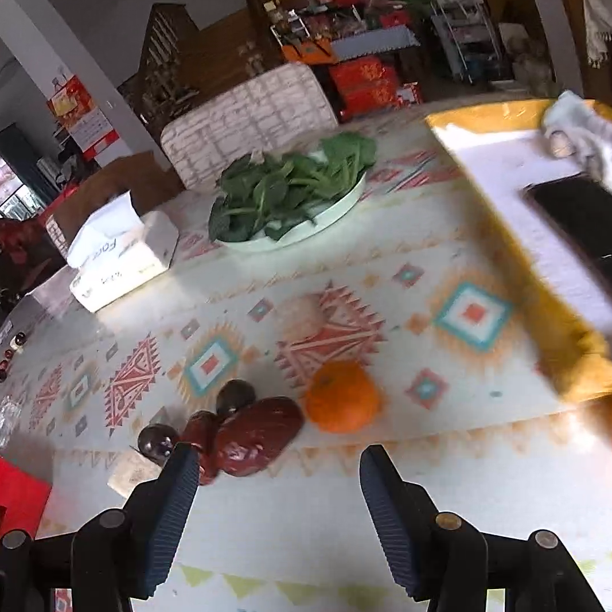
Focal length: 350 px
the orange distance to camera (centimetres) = 15.8
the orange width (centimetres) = 3.6
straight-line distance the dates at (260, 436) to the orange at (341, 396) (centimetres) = 4.4
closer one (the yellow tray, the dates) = yellow tray
